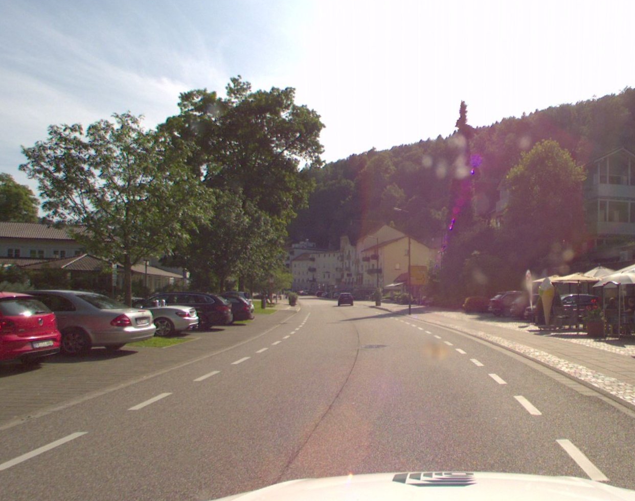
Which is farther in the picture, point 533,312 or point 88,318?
point 533,312

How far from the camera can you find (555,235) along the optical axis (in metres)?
36.7

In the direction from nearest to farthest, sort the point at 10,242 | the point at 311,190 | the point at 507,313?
the point at 507,313, the point at 311,190, the point at 10,242

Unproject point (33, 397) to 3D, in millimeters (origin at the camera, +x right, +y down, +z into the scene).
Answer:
(-3883, 2093, 8006)

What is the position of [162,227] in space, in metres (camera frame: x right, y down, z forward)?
(-4.09, -0.59, 15.26)

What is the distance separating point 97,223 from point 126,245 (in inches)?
79.5

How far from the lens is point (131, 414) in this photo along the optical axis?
22.0ft

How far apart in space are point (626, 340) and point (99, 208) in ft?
51.8

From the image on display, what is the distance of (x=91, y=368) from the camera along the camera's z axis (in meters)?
10.9

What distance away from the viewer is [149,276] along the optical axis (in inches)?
2604

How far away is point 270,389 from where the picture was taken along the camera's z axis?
313 inches

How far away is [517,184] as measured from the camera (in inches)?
1576

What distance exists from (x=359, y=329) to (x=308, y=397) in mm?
13793

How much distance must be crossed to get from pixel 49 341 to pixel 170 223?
17.1 ft

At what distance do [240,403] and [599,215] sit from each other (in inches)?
1655

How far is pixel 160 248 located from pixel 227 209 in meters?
9.15

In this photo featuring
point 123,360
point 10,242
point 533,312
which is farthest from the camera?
point 10,242

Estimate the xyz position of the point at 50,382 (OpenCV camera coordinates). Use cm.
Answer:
(-424, 221, 927)

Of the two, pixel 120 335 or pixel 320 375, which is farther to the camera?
pixel 120 335

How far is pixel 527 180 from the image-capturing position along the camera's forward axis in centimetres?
3894

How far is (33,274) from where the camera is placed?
155 feet

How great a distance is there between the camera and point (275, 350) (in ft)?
44.2

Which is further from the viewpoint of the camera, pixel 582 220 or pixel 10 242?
pixel 10 242
